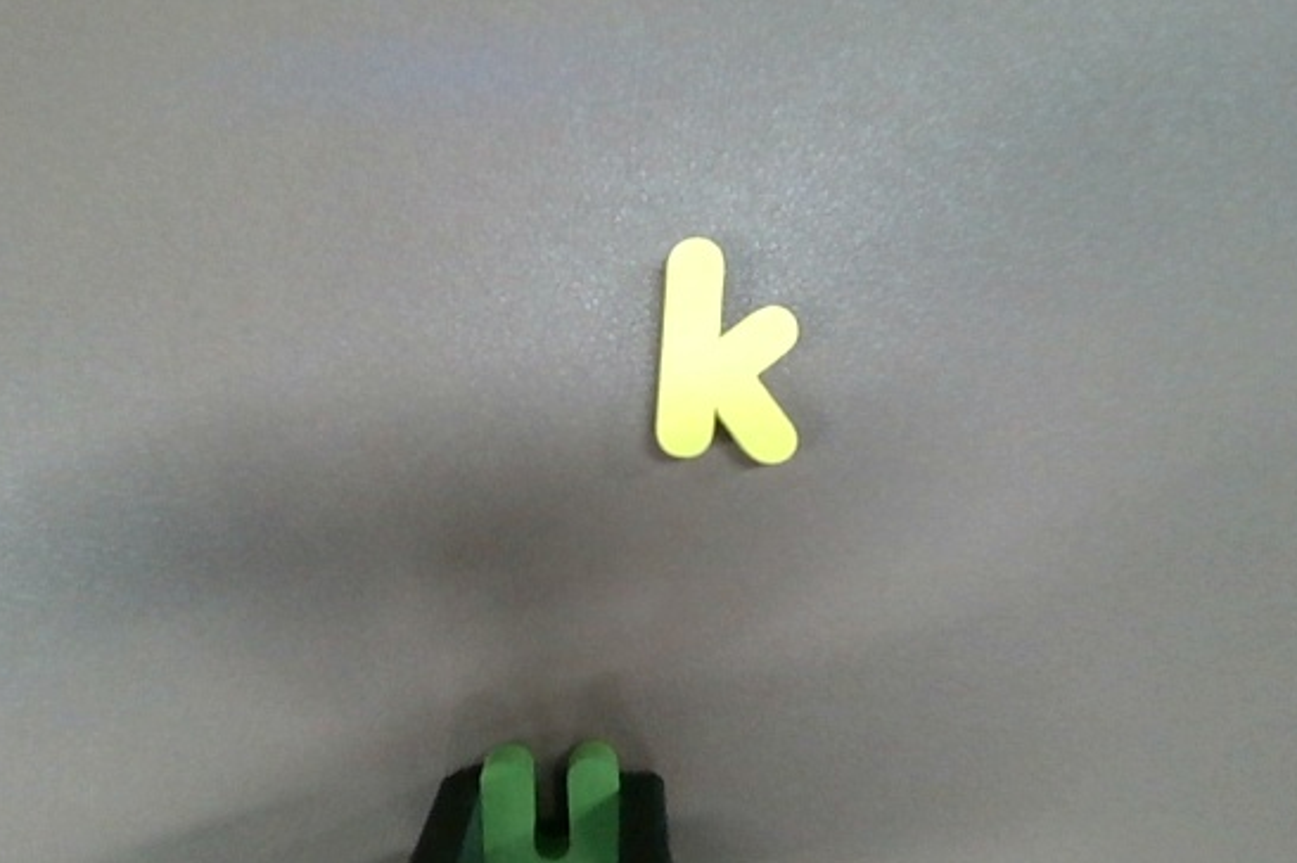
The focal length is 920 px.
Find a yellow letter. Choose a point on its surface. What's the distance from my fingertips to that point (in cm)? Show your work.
Where the fingertips would meet: at (551, 826), depth ≈ 16.4 cm
Yellow letter: at (710, 368), depth ≈ 14.1 cm
Ahead = object depth - fingertip depth = 14.1 - 16.4 = -2.3 cm
Right of the fingertips ≈ 2.6 cm
Down from the fingertips ≈ -7.9 cm
Straight-line distance = √(ahead² + right² + down²) = √((-2.3)² + 2.6² + (-7.9)²) = 8.6 cm
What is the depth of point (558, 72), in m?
0.14
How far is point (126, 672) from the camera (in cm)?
15.2
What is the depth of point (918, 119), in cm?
14.4
